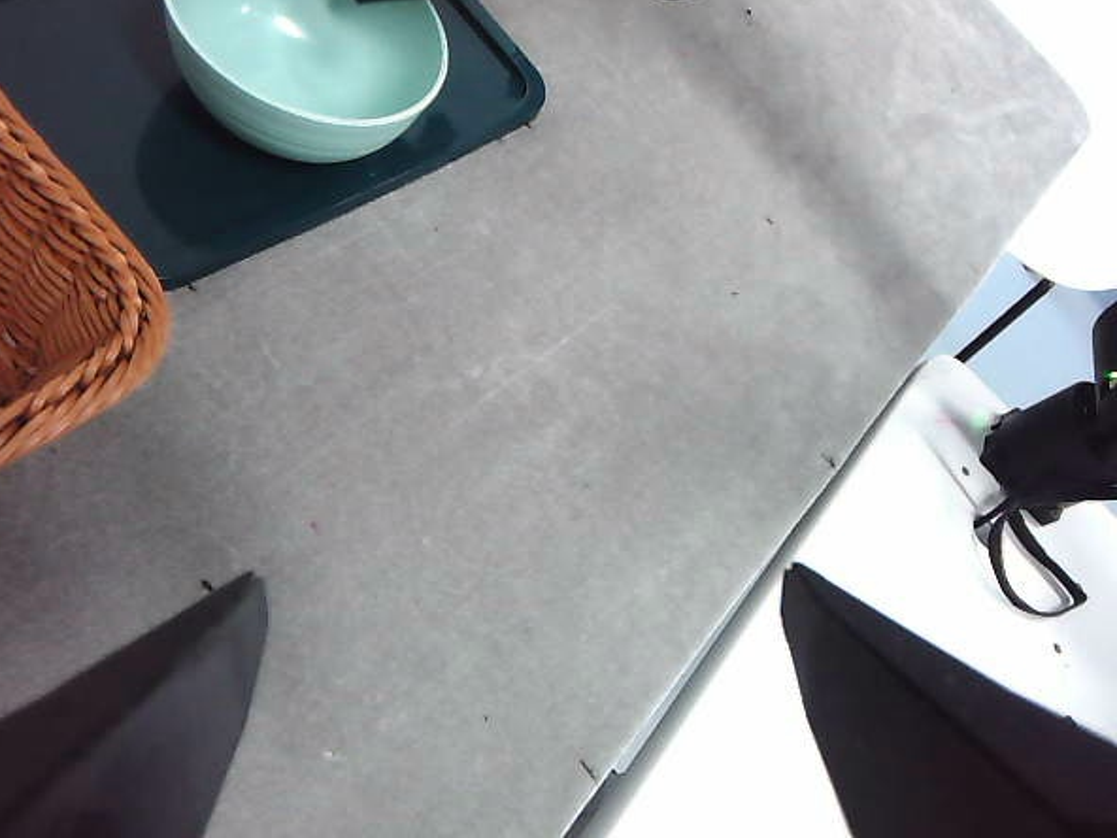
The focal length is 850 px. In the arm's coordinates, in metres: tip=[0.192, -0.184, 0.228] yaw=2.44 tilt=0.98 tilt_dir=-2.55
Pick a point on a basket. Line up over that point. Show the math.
Basket: pixel (36, 304)
Where the gripper would land: (301, 792)
Error right in the image: about -0.116 m
Error up in the image: about 0.142 m
Image right, in the arm's axes = (cos(yaw), sin(yaw)) = (cos(2.44), sin(2.44)) = (-0.764, 0.645)
Image up, in the arm's axes = (-sin(yaw), cos(yaw)) = (-0.645, -0.764)
Move = error right * image right + error up * image up = -0.116 * (-0.764, 0.645) + 0.142 * (-0.645, -0.764) = (-0.003, -0.183) m
New position = tip + move = (0.192, -0.184) + (-0.003, -0.183) = (0.189, -0.367) m
Distance to move = sqrt((-0.003)^2 + (-0.183)^2) = 0.183 m
Lined up to begin with (within 0.02 m)? 0.183 >= 0.02, so no
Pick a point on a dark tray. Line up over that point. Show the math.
Dark tray: pixel (66, 31)
Where the gripper would land: (301, 792)
Error right in the image: about -0.146 m
Error up in the image: about 0.295 m
Image right, in the arm's axes = (cos(yaw), sin(yaw)) = (cos(2.44), sin(2.44)) = (-0.764, 0.645)
Image up, in the arm's axes = (-sin(yaw), cos(yaw)) = (-0.645, -0.764)
Move = error right * image right + error up * image up = -0.146 * (-0.764, 0.645) + 0.295 * (-0.645, -0.764) = (-0.079, -0.320) m
New position = tip + move = (0.192, -0.184) + (-0.079, -0.320) = (0.113, -0.504) m
Distance to move = sqrt((-0.079)^2 + (-0.320)^2) = 0.330 m
Lined up to begin with (within 0.02 m)? 0.330 >= 0.02, so no
